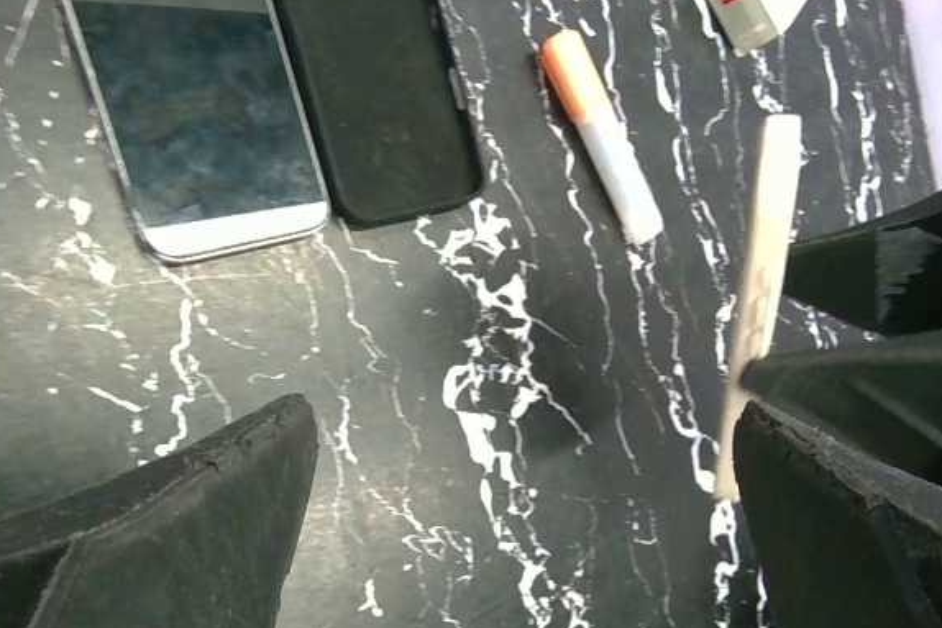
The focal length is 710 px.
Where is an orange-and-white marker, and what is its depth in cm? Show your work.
Location: (601, 135)
Endpoints: (553, 35), (650, 239)
Apparent size = √((650 − 553)² + (239 − 35)²) = 226 px
Actual size ≈ 11.8 cm
Distance from the camera = focal length × actual size ÷ apparent size = 710 × 11.8 ÷ 226 = 37.1 cm
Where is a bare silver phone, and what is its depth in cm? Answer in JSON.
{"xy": [187, 94], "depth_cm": 26.1}
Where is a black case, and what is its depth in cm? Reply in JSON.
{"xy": [368, 69], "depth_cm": 30.7}
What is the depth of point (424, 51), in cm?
32.5
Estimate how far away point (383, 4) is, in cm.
31.3
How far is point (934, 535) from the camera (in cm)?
7.7
